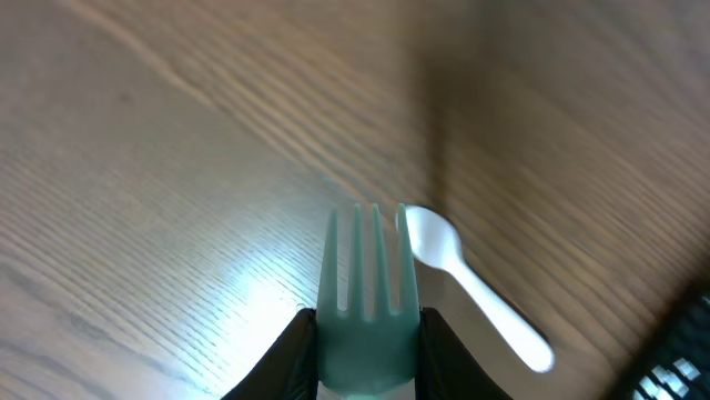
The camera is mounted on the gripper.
<question>How far off is the point at (255, 279) from whoever took this picture?
A: 17.6 centimetres
B: 7.4 centimetres
C: 27.0 centimetres
D: 11.4 centimetres</question>
<answer>C</answer>
<question>Camera-to-point at (164, 363) range?
A: 15.3 centimetres
B: 27.6 centimetres</question>
<answer>B</answer>
<question>What distance is the point at (384, 36) from the camera at?
A: 25.5 centimetres
B: 12.1 centimetres</question>
<answer>A</answer>
<question>please estimate depth for the point at (520, 103)
A: 37.0 centimetres
B: 26.0 centimetres
C: 52.8 centimetres</question>
<answer>B</answer>
